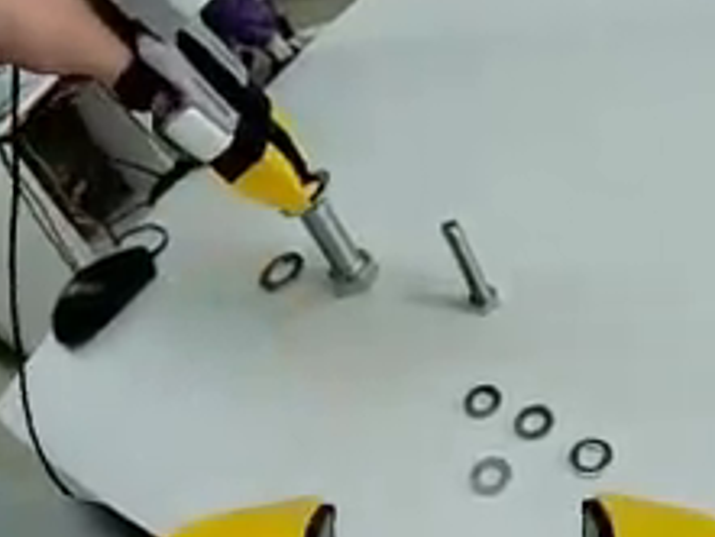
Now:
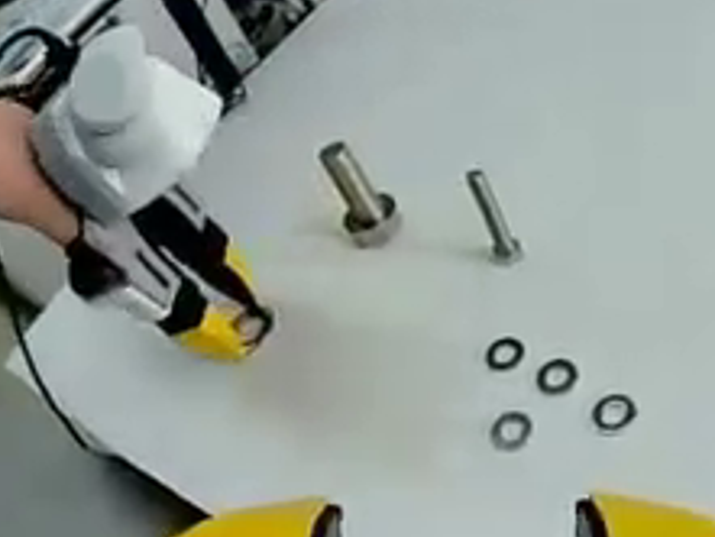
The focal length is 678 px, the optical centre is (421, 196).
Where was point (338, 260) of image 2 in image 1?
[315, 311]
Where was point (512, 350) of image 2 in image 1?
[490, 398]
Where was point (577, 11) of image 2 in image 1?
[551, 56]
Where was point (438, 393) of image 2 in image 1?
[416, 439]
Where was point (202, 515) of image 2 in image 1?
out of view
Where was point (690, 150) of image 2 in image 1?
[664, 192]
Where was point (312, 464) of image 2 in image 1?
hidden
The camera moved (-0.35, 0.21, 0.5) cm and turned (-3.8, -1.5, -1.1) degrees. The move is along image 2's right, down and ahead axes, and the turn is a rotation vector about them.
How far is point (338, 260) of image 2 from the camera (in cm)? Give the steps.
Same point in image 1: (315, 311)
Lens distortion: small
With the camera's turn undone = (315, 311) rotated by (3.8, 1.5, 1.1) degrees = (332, 263)
Shift in x = 332 − 338 = -6 px, too small to triangulate
Depth by eye ≈ 42.2 cm
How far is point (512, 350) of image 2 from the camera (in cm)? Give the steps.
Same point in image 1: (490, 398)
Lens distortion: too large to triangulate
Depth by eye ≈ 32.0 cm
